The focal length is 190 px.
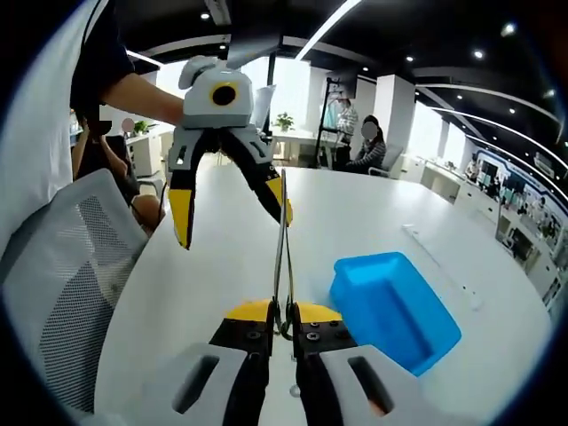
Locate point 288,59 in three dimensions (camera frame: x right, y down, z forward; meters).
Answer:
(0.096, -3.553, 3.134)

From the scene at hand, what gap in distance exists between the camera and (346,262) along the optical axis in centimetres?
21.9

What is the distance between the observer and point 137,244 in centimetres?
25.2

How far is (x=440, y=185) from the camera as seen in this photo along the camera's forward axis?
2.277 metres

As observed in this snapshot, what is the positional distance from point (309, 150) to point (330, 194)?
232.0 centimetres

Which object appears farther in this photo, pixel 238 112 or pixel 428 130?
pixel 428 130

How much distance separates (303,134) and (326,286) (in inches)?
101.12

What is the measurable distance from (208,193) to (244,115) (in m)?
0.334

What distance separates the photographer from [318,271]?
27.1cm

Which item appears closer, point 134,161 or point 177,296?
point 177,296

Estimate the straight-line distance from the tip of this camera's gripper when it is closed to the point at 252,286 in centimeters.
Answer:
12.2

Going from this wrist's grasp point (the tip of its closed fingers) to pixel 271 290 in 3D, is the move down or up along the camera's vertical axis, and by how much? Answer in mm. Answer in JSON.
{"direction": "down", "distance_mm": 34}

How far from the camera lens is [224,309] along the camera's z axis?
196 millimetres

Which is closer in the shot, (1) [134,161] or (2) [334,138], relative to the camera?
(2) [334,138]

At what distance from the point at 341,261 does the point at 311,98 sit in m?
4.425

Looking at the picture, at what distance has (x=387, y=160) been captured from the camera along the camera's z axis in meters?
1.912

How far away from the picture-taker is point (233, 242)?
0.309 meters

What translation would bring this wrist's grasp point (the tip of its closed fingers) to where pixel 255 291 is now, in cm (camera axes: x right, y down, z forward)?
(-4.2, 3.4, 10.1)

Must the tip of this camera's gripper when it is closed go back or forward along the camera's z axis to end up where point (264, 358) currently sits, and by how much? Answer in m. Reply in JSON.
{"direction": "back", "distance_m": 0.070}

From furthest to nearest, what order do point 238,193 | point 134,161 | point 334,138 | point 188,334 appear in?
point 134,161 > point 334,138 > point 238,193 > point 188,334

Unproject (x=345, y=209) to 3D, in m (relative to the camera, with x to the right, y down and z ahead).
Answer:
(0.156, -0.019, 0.463)

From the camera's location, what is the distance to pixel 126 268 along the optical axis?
215 millimetres

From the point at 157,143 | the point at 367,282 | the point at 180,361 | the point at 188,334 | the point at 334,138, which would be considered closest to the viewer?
the point at 180,361

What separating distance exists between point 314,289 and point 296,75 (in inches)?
178.67

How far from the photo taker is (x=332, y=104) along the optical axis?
163.1 centimetres

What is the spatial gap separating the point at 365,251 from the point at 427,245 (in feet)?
0.638

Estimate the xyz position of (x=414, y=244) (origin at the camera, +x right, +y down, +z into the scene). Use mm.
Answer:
(299, 63, 353)
